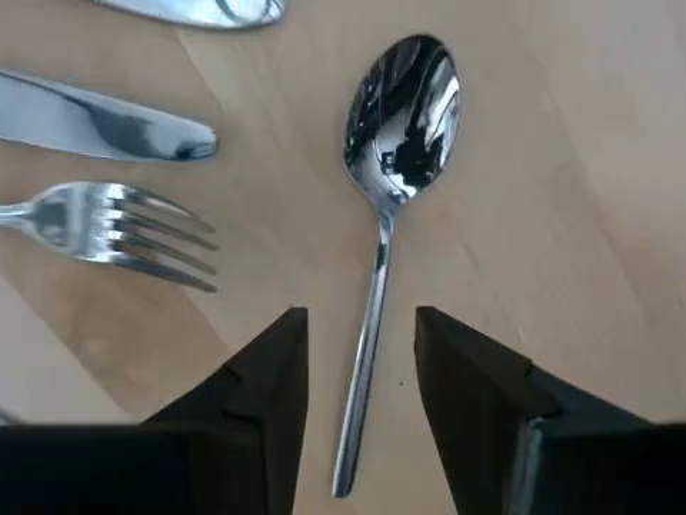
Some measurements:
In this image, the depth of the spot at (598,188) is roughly 0.175 m.
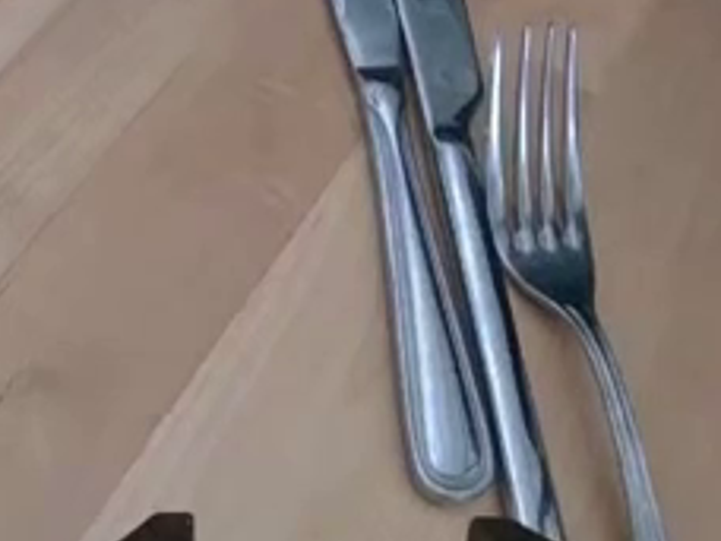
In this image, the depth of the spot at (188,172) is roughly 0.248 m.
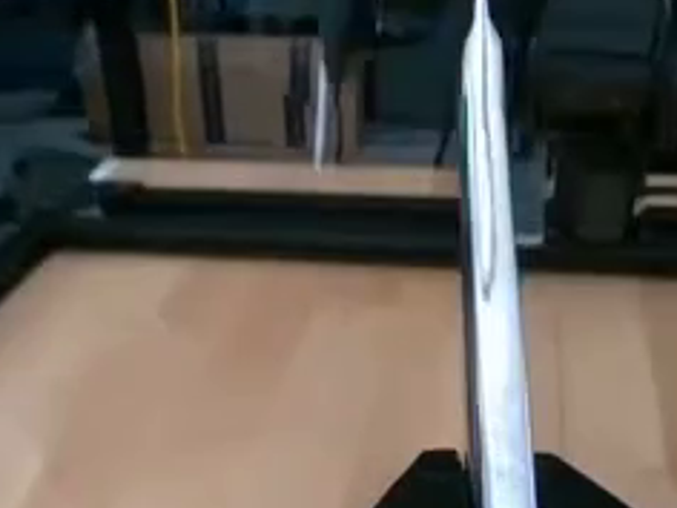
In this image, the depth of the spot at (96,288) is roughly 0.582 m.
